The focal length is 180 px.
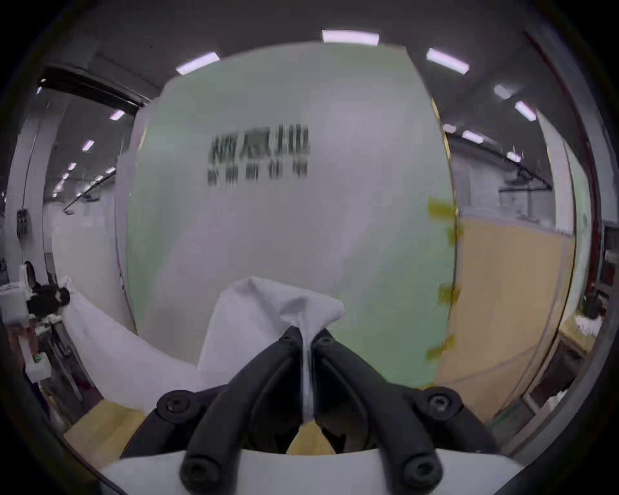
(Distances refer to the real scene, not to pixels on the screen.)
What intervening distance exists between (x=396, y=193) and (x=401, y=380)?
562 mm

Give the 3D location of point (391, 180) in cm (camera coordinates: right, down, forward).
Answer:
(22.1, -18.1, 44.3)

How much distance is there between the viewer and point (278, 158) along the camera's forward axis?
46.5cm

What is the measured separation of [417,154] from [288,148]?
381 mm

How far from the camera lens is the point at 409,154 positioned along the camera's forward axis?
0.439 meters

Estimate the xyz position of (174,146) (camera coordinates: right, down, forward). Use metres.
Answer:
(-0.498, -0.374, 0.488)

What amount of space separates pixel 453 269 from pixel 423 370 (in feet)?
1.094

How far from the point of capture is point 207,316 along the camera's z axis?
1.546 feet

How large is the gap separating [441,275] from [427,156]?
35.4cm

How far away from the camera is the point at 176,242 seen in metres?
0.480

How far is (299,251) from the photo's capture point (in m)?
0.457

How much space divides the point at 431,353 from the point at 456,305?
0.167 meters

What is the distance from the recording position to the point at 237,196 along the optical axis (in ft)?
1.546

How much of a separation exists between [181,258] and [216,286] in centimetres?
15.1

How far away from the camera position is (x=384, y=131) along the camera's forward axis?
44.4cm

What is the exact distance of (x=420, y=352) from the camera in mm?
427

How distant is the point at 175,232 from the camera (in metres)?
0.481

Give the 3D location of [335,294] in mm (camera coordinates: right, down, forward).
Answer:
(66, 117, 449)
